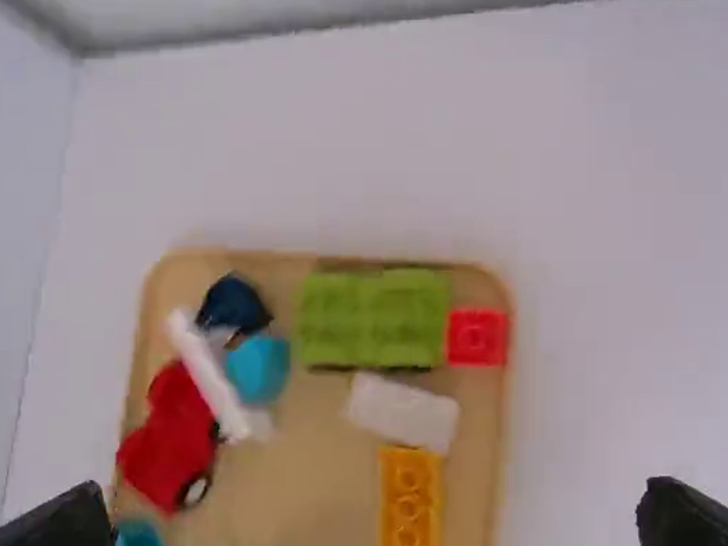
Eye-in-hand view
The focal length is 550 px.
If the image were flipped left-to-right, on which side of the red car would the green block at (x=373, y=317) be, left or right?
left
Which way, left or right, should the view swing so the shot moves off the white block at (x=400, y=411) and onto the red car?
left
If a tag for the gripper must sit beside it facing the small red block at (x=477, y=336), should it go on the gripper's left or right side?
right
